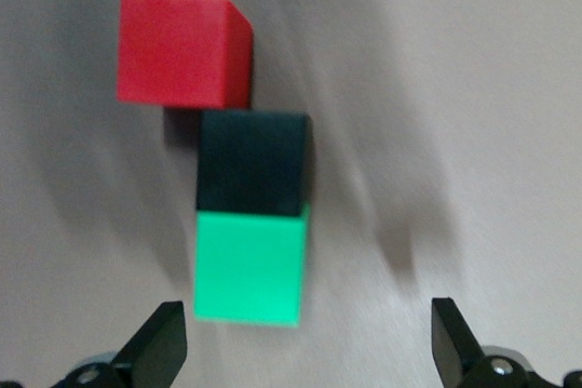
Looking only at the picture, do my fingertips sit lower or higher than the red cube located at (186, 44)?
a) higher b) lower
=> b) lower
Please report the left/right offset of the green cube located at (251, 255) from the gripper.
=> 0.6in to the left.
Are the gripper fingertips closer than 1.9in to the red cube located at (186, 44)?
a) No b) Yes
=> a) No
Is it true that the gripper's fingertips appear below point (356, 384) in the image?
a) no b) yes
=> a) no
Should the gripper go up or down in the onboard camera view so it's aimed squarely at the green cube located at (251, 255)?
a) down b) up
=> b) up
